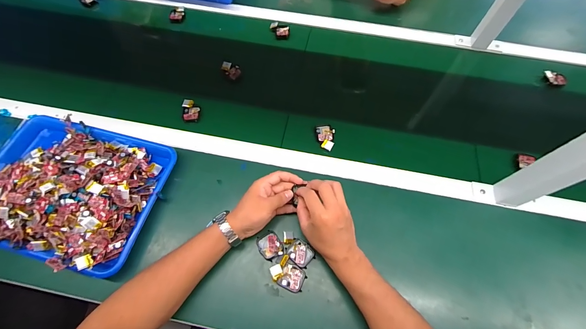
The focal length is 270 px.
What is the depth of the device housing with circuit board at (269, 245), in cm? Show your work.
Edges: (263, 235), (277, 256)
Physical span ≈ 4.5 cm
Span in pixels = sqrt((277 - 263)^2 + (256 - 235)^2) = 25 px
Depth = focal length * physical span / span in pixels = 270 * 4.5 / 25 = 48.6 cm
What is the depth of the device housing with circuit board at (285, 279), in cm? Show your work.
Edges: (270, 267), (303, 283)
Physical span ≈ 6.1 cm
Span in pixels = sqrt((303 - 270)^2 + (283 - 267)^2) = 37 px
Depth = focal length * physical span / span in pixels = 270 * 6.1 / 37 = 44.5 cm
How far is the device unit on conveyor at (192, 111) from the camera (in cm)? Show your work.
Edges: (190, 99), (190, 122)
Physical span ≈ 5.1 cm
Span in pixels = 122 - 99 = 23 px
Depth = focal length * physical span / span in pixels = 270 * 5.1 / 23 = 59.9 cm
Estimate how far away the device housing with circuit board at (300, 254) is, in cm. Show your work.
Edges: (290, 244), (310, 261)
Physical span ≈ 4.6 cm
Span in pixels = sqrt((310 - 290)^2 + (261 - 244)^2) = 26 px
Depth = focal length * physical span / span in pixels = 270 * 4.6 / 26 = 47.8 cm
